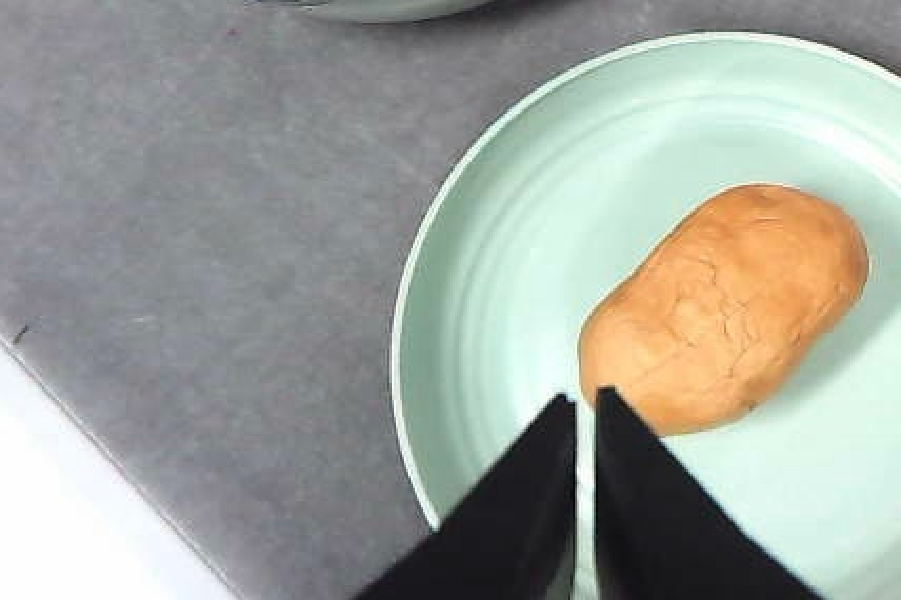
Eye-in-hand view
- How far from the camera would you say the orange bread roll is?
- 25.5 cm
